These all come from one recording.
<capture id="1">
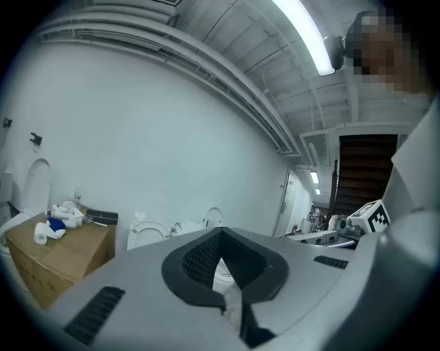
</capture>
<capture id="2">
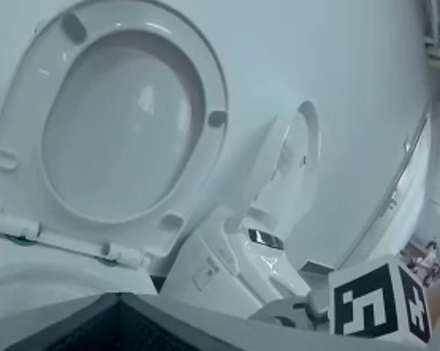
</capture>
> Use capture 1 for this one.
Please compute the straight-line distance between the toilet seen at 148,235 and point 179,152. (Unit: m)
About 0.872 m apart.
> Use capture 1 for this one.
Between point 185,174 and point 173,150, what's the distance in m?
My estimate is 0.297 m.
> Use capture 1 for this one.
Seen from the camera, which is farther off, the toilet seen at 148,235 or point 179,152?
Point 179,152 is deeper.
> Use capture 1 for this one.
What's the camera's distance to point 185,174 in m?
1.144 m from the camera.
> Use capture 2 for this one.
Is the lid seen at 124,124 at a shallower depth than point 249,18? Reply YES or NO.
YES
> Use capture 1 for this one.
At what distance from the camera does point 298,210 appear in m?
Estimated at 3.548 m.
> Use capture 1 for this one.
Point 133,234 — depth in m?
Roughly 0.607 m from the viewpoint.
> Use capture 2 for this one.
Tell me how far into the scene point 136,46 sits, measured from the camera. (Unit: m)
About 0.306 m from the camera.
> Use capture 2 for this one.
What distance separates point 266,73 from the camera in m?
Estimated at 0.859 m.
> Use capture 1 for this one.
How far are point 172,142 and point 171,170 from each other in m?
It comes to 0.310 m.
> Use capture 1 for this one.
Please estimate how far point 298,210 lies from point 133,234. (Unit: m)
Around 5.005 m.
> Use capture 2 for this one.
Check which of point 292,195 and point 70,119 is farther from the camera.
Point 292,195.
